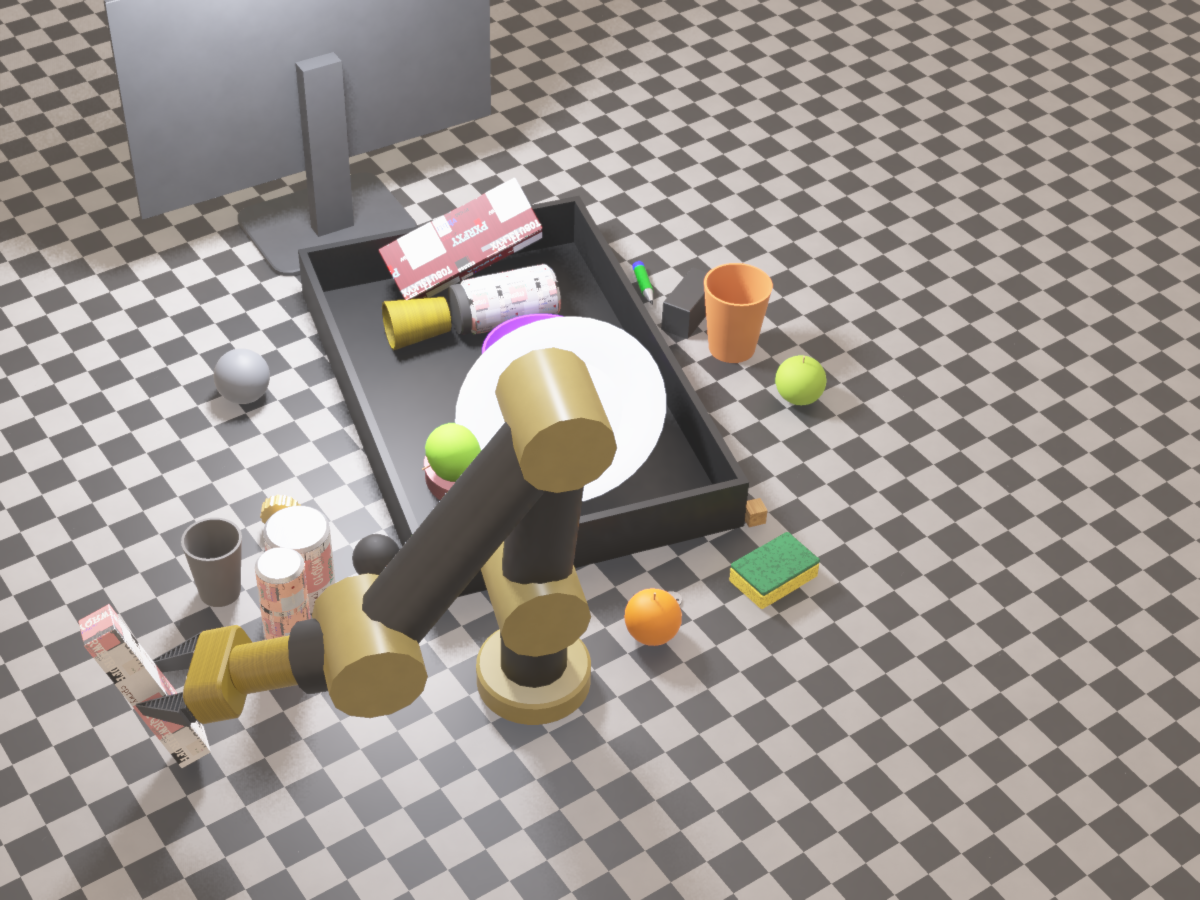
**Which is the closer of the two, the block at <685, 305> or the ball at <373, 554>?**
the ball

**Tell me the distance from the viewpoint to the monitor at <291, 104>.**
approximately 2.5 m

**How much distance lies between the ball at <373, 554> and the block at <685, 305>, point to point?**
approximately 0.6 m

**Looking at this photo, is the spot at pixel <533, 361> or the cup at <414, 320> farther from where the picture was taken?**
the cup at <414, 320>

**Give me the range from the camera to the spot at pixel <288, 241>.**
approximately 2.7 m

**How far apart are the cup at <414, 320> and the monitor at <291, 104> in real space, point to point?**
approximately 0.3 m

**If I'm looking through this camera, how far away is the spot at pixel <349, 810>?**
approximately 2.0 m

